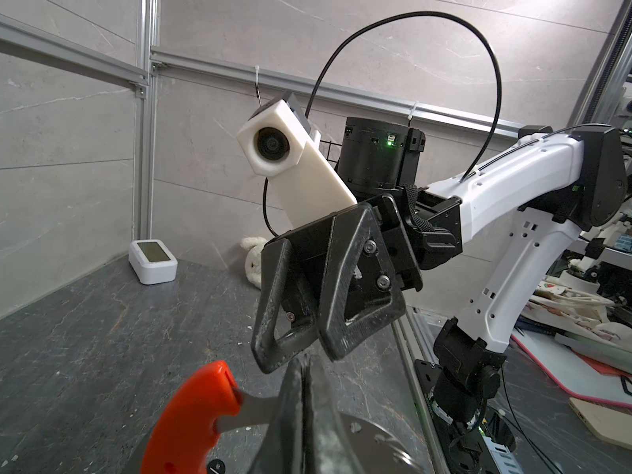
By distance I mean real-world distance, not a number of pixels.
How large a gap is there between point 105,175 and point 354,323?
712 millimetres

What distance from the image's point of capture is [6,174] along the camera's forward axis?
404 millimetres

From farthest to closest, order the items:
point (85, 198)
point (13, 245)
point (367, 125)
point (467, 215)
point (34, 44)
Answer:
point (85, 198), point (13, 245), point (34, 44), point (467, 215), point (367, 125)

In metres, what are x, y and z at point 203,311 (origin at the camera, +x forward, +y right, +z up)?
(0.558, -0.239, -0.144)

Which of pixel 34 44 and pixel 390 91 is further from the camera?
pixel 390 91

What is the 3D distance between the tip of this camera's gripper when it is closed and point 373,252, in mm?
81

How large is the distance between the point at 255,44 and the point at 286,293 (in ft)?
2.140

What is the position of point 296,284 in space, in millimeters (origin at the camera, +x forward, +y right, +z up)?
(172, -13, -28)

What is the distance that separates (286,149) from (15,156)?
54.3 cm

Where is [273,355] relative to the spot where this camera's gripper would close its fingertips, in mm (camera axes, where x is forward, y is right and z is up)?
(29, -16, -4)

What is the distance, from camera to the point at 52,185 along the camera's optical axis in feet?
1.574

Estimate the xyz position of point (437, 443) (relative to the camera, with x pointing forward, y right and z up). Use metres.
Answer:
(0.418, 0.181, -0.287)

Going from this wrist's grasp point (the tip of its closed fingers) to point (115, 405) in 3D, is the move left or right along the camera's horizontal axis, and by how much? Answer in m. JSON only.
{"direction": "left", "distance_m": 0.263}

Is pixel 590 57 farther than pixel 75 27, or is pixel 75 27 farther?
pixel 590 57

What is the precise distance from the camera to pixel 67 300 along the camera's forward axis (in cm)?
49.2

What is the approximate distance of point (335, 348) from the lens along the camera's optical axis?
108mm

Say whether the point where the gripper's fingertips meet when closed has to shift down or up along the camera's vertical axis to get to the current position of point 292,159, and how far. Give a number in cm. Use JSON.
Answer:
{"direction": "up", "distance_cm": 9.2}

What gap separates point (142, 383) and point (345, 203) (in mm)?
409

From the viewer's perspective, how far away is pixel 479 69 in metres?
0.596

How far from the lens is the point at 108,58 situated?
50.4cm

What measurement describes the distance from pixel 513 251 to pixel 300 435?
420mm

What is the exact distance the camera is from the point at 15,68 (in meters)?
0.383

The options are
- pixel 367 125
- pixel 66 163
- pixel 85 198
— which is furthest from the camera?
pixel 85 198

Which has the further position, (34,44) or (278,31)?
(278,31)

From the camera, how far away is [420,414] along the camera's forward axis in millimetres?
462

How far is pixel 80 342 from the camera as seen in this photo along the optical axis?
1.380 ft

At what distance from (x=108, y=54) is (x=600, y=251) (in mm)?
1151
